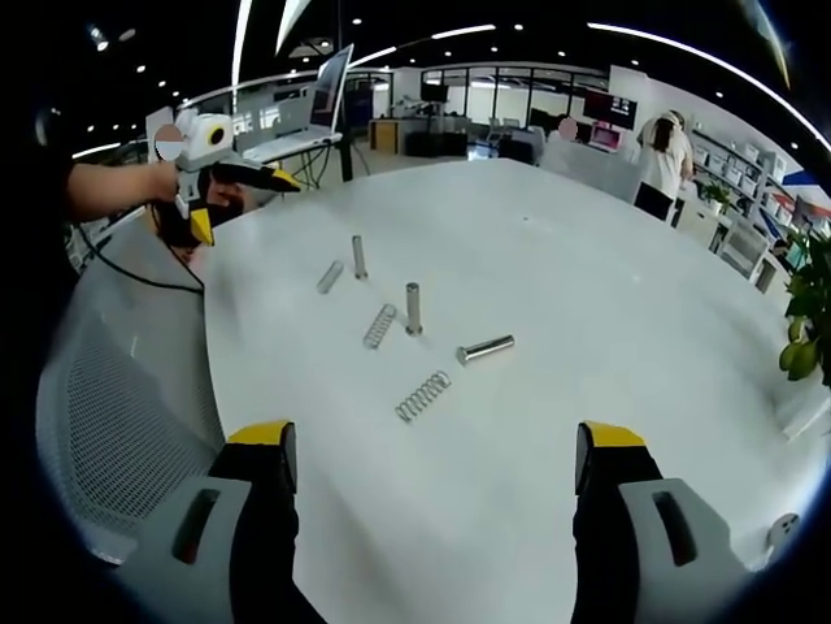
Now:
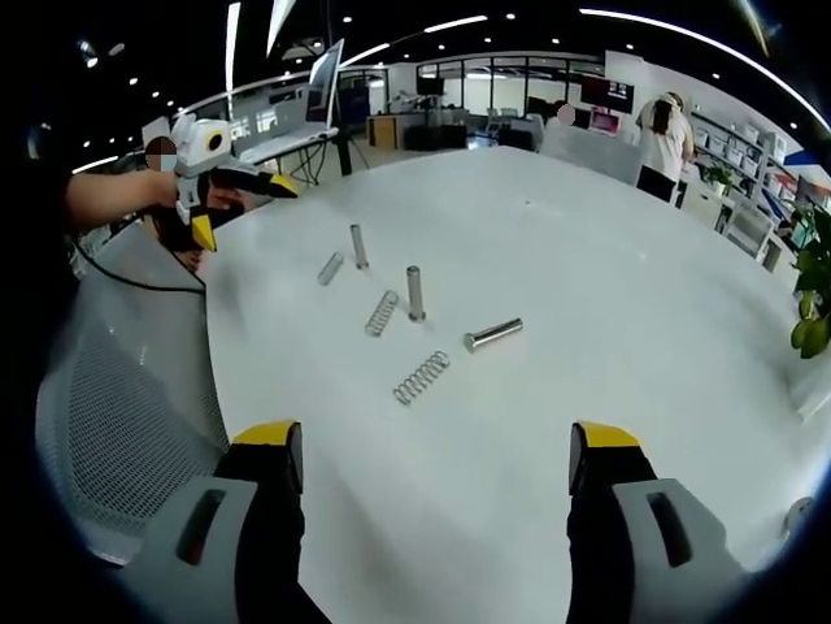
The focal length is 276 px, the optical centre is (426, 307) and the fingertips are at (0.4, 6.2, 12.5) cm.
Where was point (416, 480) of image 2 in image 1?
[410, 494]
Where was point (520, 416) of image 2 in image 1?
[510, 431]
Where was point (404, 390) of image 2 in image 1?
[405, 408]
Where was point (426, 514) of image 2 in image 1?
[420, 528]
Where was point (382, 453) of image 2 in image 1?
[378, 465]
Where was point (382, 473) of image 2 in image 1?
[377, 485]
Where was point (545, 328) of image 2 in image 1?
[537, 344]
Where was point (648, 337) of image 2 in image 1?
[638, 356]
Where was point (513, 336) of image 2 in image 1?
[504, 352]
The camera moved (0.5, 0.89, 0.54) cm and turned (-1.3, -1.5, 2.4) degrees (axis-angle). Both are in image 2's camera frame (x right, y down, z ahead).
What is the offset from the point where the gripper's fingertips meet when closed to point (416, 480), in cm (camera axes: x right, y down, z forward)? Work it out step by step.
Same point in image 1: (410, 494)
Lens distortion: too large to triangulate
Depth ≈ 15.7 cm
Right of the camera ≈ -0.7 cm
Down from the camera ≈ 11.5 cm
Offset = (right, down, depth) − fingertips = (-0.7, 11.5, 15.7) − (0.4, 6.2, 12.5) = (-1.1, 5.3, 3.2) cm
Between the fingers? no
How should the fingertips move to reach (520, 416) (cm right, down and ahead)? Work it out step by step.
Same point in image 1: (510, 431)
Lens distortion: too large to triangulate
Depth ≈ 18.8 cm
Right of the camera ≈ 7.0 cm
Down from the camera ≈ 8.2 cm
Offset = (right, down, depth) − fingertips = (7.0, 8.2, 18.8) − (0.4, 6.2, 12.5) = (6.6, 2.0, 6.3) cm
Between the fingers? no
